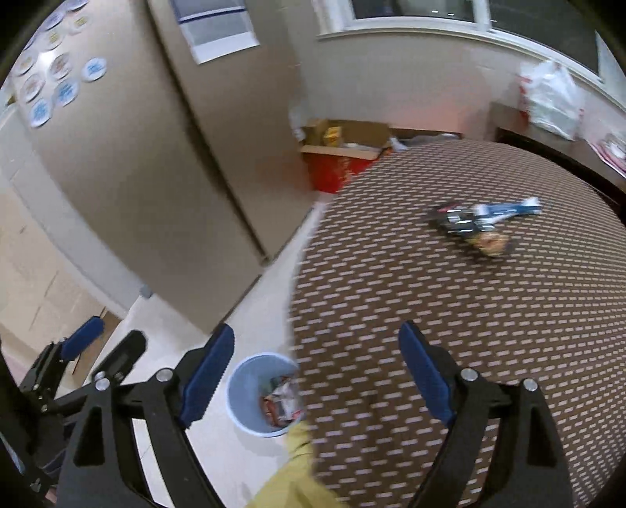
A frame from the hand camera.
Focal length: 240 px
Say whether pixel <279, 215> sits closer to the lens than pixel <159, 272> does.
No.
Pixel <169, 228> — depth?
675 millimetres.
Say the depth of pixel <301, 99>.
1205 millimetres.
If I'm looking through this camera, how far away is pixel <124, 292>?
1172 millimetres.
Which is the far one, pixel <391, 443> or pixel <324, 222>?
Pixel <324, 222>.
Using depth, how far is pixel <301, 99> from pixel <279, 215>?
768 millimetres.
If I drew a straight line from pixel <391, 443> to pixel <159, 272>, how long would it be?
805 millimetres.
